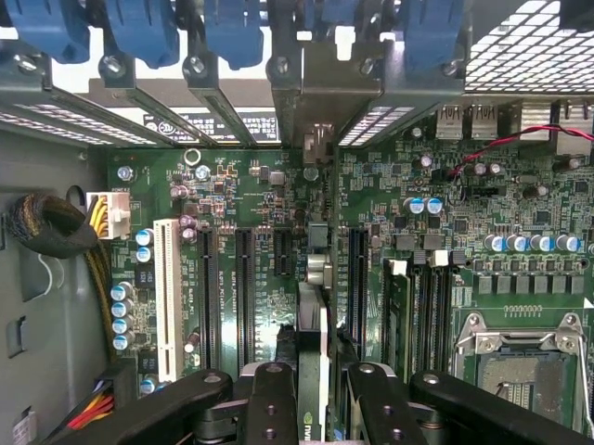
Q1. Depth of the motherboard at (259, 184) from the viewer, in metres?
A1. Approximately 0.199 meters

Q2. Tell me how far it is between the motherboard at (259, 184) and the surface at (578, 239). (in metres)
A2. Approximately 0.176 meters

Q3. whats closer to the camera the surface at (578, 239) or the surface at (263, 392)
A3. The surface at (263, 392)

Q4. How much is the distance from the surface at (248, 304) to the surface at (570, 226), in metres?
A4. Approximately 0.185 meters

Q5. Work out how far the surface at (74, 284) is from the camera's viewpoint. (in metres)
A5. Approximately 0.181 meters

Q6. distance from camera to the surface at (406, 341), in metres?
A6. Approximately 0.183 meters

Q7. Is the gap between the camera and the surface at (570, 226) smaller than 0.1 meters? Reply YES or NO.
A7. NO

